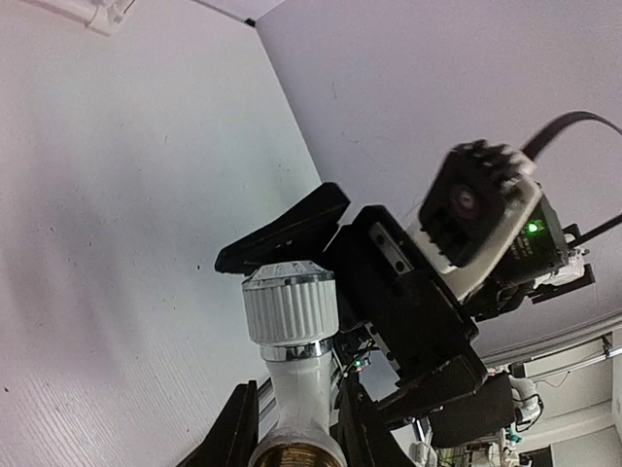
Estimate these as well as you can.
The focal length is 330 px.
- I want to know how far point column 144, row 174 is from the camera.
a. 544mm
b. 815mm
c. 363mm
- c.
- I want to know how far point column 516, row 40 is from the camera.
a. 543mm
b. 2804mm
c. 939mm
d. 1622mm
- a.
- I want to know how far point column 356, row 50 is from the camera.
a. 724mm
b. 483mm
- a.
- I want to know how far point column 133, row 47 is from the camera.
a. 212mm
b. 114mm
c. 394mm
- c.
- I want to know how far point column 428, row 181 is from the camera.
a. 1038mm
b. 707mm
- b.
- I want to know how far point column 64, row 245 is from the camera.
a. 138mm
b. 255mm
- b.
